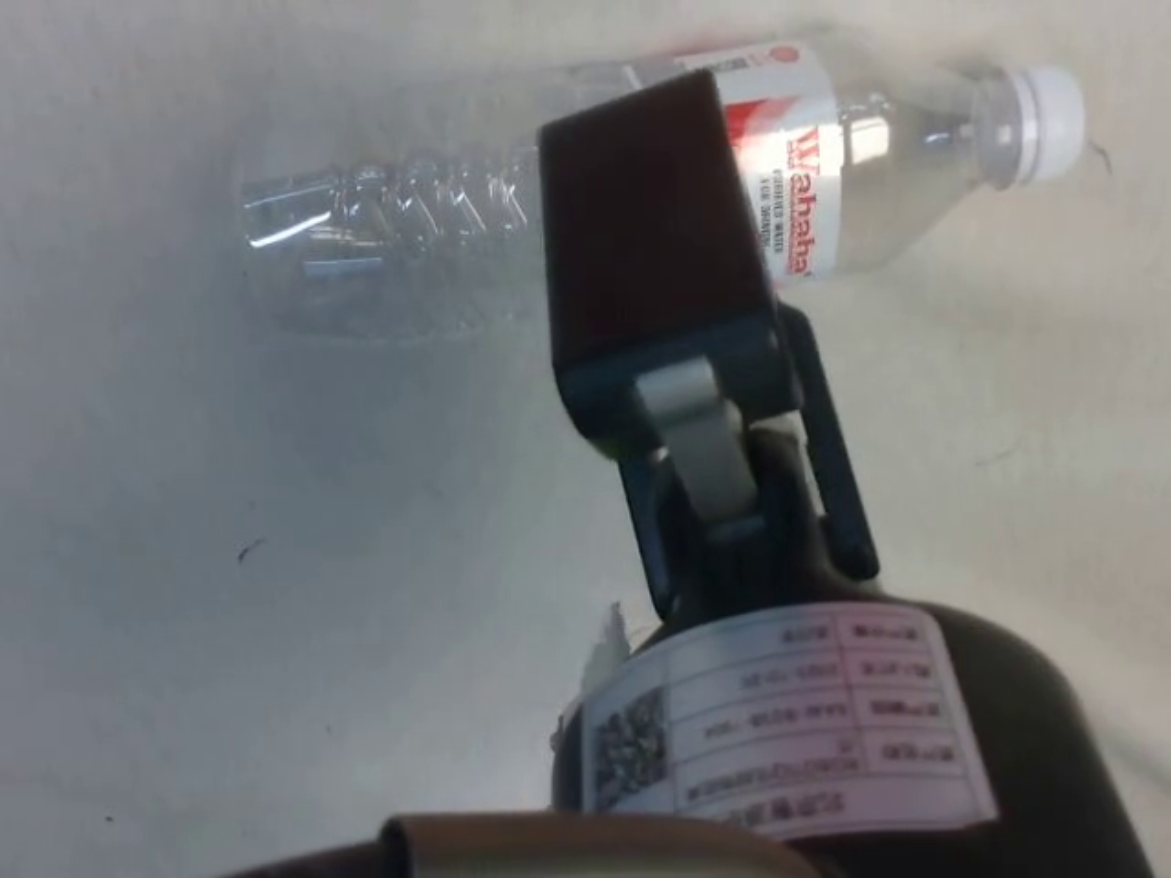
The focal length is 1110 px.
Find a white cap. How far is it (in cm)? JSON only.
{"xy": [1051, 101], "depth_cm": 30.0}
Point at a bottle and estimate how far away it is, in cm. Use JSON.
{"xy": [860, 145], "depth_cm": 28.6}
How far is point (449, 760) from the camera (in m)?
0.552
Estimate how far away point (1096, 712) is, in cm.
58.2
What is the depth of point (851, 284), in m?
0.384
